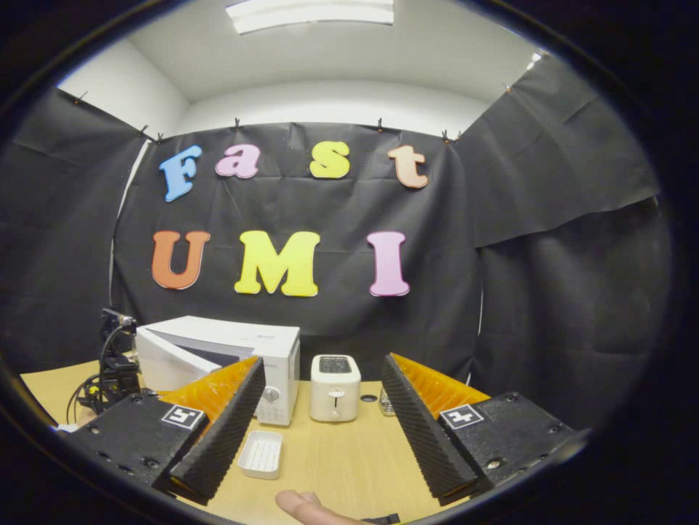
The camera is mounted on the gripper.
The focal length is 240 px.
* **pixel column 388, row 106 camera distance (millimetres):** 1253
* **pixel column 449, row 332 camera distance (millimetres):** 940
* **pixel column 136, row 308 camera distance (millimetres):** 727
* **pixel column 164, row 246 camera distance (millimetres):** 815
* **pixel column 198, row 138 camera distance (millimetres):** 889
